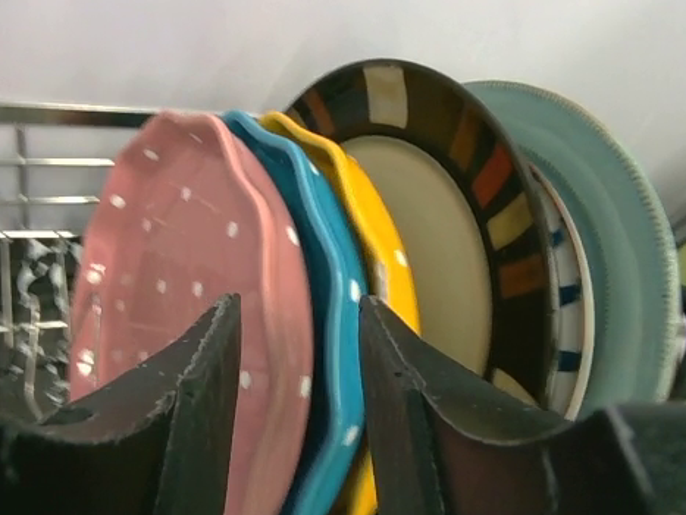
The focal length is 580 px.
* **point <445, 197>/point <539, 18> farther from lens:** point <539, 18>
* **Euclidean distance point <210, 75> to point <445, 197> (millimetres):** 150
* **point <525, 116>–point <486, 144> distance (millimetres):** 76
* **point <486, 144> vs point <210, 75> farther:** point <210, 75>
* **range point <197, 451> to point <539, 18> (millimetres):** 339
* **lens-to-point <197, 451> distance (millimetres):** 88
